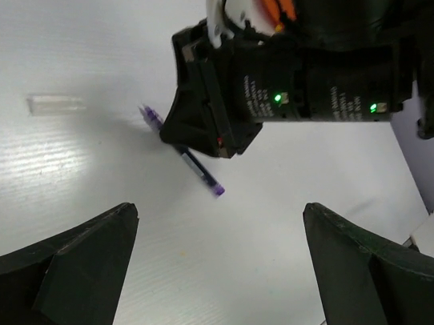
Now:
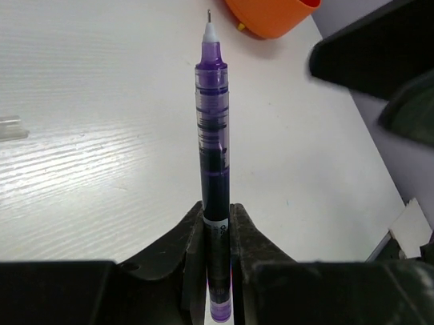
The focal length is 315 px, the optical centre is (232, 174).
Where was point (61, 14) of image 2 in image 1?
[120, 8]
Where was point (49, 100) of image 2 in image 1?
[106, 83]
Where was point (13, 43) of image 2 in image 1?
[80, 32]
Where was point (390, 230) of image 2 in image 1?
[411, 237]
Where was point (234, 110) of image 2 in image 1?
hidden
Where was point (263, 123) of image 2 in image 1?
hidden
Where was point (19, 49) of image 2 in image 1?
[84, 37]
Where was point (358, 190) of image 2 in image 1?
[381, 194]
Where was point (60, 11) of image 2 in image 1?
[119, 6]
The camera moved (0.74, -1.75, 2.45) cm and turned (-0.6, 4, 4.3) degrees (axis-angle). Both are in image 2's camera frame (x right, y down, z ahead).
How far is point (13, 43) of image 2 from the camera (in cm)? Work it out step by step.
Match in image 1: (80, 32)
Lens distortion: small
Corrected for the turn = (80, 32) rotated by (0.6, -4, -4.3) degrees = (40, 36)
Parallax in x = 40 - 13 = 27 px
Pixels from centre = 40 - 232 = -192 px
Depth = (focal length * move right - pixels from centre * move ahead) / parallax = (315 * 0.74 - (-192) * 2.45) / 27 = (233.1 - (-470.4)) / 27 = 703.5 / 27 = 26.1 cm
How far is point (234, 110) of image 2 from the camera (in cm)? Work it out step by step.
Match in image 1: hidden, so can't triangulate
Estimated depth ~ 40.4 cm
